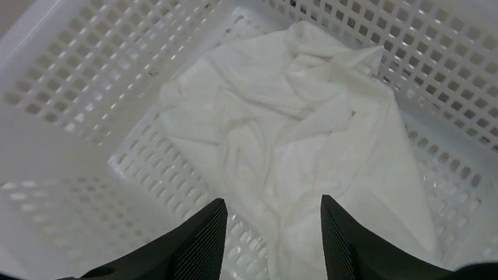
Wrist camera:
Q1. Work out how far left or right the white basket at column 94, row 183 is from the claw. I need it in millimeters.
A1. 138 mm to the left.

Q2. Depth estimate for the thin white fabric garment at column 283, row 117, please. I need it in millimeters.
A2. 274 mm.

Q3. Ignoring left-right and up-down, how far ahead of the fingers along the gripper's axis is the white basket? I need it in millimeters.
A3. 75 mm.

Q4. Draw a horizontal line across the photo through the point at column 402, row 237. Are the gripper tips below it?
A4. No.

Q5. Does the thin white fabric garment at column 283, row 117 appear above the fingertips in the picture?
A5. Yes.

